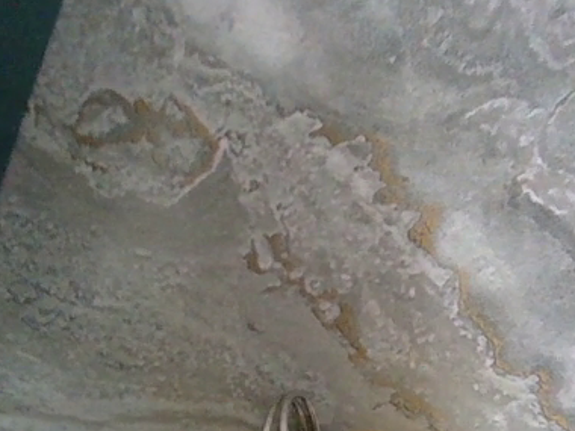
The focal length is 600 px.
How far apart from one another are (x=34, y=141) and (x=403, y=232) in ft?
0.187

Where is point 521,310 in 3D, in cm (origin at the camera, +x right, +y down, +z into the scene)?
(3.7, 1.5, 9.3)

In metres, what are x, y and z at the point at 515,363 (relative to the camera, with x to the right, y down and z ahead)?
(0.037, 0.024, 0.094)

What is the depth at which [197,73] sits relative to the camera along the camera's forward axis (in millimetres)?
89

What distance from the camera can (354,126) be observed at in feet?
0.296

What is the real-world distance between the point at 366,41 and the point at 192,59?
26 mm

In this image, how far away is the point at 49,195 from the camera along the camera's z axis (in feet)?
0.293

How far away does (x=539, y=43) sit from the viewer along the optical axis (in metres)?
0.090

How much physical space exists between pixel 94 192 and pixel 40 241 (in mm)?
11

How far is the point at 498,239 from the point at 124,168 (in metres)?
0.058

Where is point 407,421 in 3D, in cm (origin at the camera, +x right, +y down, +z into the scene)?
(1.9, 3.3, 9.4)

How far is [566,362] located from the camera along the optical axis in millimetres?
94

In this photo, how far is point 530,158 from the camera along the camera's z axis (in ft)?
0.300

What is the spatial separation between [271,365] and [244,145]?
0.034 meters

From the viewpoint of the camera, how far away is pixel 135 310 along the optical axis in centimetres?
9.1

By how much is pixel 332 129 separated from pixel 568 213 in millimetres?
39

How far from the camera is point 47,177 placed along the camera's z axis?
8.9 cm

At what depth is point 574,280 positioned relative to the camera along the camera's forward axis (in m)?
0.093
